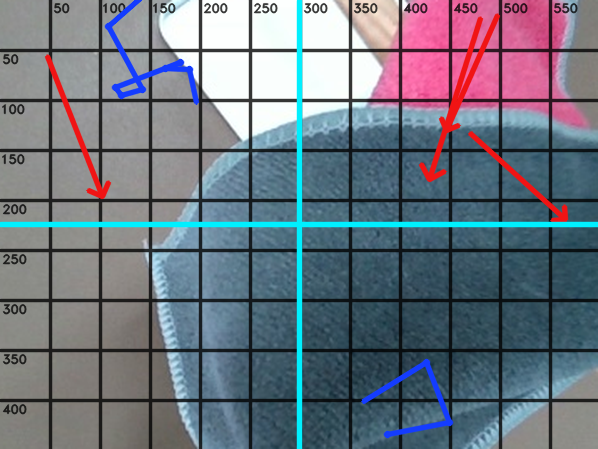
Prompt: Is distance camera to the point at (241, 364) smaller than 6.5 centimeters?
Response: No

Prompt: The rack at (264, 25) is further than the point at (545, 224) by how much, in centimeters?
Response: 15.6

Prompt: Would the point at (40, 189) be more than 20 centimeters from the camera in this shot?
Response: Yes

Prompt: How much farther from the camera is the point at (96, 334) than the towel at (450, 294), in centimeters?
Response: 15.8

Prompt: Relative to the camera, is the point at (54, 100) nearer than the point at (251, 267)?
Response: No

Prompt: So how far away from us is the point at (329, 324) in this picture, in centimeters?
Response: 14.1

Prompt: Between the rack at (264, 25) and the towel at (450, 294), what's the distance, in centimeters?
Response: 20.1

